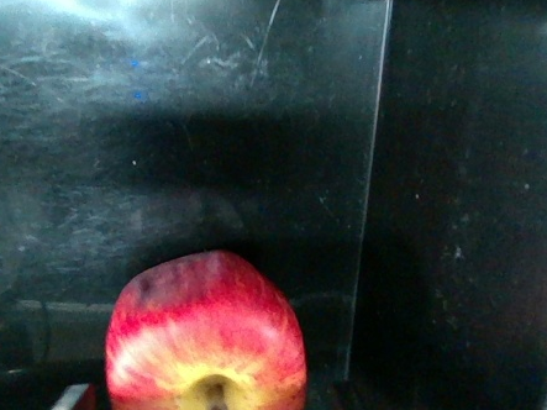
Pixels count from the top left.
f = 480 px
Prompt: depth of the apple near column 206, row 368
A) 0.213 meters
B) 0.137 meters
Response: B

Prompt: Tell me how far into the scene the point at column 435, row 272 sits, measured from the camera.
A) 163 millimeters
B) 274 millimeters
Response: A

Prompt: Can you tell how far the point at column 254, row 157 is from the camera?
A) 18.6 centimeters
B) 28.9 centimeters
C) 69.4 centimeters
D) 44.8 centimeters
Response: A

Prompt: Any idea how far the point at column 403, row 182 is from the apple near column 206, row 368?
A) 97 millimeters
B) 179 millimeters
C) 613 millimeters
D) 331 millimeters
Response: A

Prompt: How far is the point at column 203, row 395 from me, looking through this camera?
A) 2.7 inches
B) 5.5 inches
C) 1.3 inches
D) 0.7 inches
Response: B

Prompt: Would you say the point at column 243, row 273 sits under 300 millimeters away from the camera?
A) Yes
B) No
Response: A

